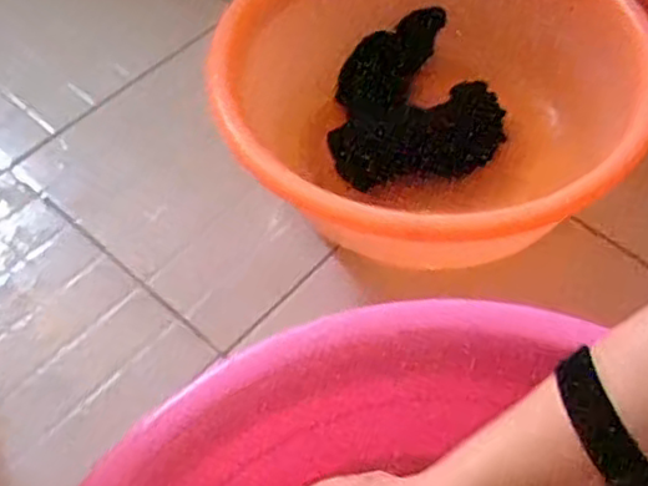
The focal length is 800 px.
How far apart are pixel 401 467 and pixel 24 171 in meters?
0.491

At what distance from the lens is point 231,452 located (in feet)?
1.637

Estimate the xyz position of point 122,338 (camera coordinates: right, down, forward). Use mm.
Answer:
(-165, 78, 683)

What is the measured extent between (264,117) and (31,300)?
0.844ft

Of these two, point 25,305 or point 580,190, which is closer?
point 580,190

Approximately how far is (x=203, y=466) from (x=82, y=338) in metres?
0.234

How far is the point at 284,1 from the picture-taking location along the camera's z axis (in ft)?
2.734

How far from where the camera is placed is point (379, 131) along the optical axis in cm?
76.7

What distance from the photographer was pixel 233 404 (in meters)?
0.496

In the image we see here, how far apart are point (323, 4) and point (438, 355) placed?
465 millimetres

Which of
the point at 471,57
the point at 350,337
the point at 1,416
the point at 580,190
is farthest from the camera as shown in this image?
the point at 471,57

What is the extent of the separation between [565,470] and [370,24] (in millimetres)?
564

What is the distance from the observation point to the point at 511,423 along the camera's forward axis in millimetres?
382

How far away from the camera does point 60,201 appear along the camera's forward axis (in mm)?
777

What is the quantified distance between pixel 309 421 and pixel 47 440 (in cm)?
25.6

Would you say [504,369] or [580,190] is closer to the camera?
[504,369]

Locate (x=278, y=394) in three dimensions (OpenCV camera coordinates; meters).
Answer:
(-0.027, 0.091, 0.496)

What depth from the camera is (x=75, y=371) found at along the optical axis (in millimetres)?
674

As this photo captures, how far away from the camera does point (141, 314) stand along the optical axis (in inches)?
27.18

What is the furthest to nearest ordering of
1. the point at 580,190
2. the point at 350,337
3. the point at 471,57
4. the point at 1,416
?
the point at 471,57 → the point at 1,416 → the point at 580,190 → the point at 350,337

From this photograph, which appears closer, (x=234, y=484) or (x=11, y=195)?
(x=234, y=484)

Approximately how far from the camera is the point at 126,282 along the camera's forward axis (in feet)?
2.323

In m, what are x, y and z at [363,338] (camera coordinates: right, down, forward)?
(0.024, 0.057, 0.487)
